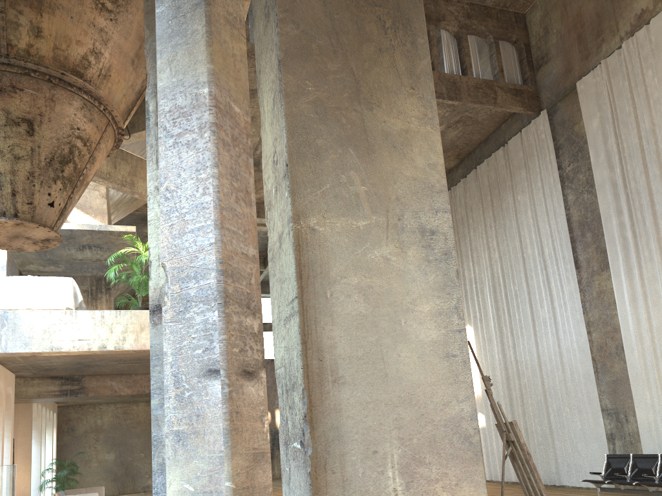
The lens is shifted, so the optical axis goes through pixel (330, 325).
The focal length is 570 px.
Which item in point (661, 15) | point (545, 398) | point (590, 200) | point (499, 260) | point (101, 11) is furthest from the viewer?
point (499, 260)

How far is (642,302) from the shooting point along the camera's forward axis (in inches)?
423

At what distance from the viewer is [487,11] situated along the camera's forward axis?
45.3 ft

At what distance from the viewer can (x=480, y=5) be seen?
13.8 meters

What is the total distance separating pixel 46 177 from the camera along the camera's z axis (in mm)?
5233

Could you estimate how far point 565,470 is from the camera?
12.9 m

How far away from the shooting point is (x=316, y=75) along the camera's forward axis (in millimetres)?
3612

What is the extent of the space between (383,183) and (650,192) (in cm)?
918

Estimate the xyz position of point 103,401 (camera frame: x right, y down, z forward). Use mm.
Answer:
(-9362, 3160, 23406)

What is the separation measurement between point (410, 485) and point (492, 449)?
42.7 ft

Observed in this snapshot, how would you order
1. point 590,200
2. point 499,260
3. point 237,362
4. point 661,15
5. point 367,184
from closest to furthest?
1. point 237,362
2. point 367,184
3. point 661,15
4. point 590,200
5. point 499,260

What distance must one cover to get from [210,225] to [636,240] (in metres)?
10.8

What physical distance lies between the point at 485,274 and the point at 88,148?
1206cm

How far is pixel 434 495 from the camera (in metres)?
3.25

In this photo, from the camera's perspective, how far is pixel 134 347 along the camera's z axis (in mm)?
9848

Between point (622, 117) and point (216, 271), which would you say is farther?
point (622, 117)

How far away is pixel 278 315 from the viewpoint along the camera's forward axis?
3.63m

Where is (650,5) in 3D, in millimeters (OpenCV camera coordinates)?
(6068, -6066, 10784)

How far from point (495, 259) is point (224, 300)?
45.4ft

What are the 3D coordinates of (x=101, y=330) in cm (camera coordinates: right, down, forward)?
(-394, 10, 974)

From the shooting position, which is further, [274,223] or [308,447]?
[274,223]

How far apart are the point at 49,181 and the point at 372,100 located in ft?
10.7

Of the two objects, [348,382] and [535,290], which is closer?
[348,382]
